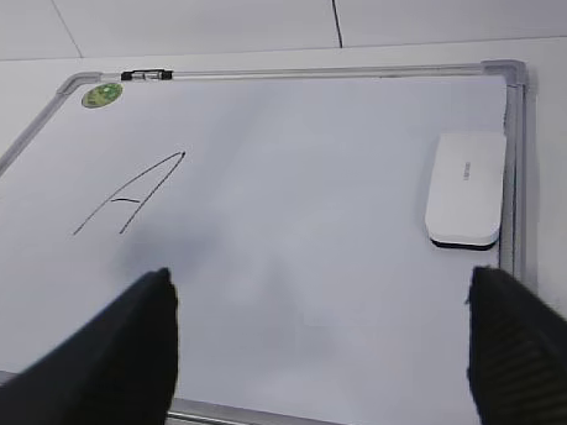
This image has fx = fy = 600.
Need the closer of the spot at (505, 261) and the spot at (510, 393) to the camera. The spot at (510, 393).
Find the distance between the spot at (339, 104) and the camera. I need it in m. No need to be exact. ~0.70 meters.
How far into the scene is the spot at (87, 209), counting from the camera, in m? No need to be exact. ~0.68 meters.
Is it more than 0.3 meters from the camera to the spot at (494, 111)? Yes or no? Yes.
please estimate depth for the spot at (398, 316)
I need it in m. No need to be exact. ~0.49 meters.
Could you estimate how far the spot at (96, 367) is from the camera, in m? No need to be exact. ~0.09 meters.
